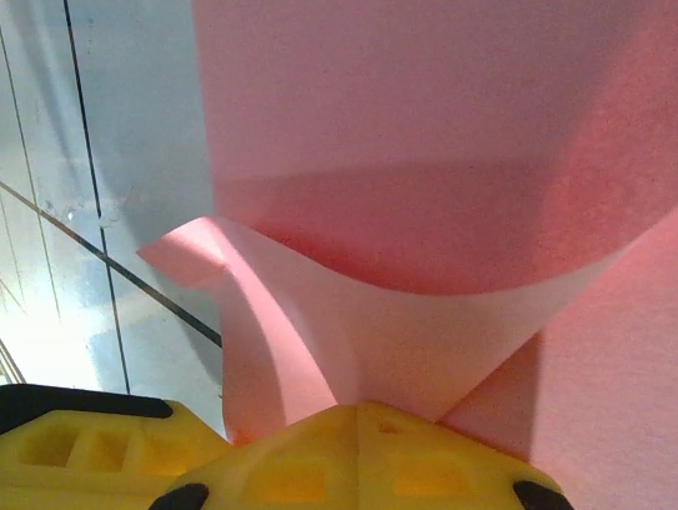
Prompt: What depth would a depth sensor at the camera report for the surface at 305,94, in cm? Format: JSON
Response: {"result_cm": 8.6}

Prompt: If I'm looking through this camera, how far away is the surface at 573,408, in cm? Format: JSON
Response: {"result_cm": 6.3}

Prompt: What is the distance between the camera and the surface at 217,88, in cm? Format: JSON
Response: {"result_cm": 10.5}

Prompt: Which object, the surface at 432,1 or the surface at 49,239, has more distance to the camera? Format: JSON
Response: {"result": "surface at 49,239"}

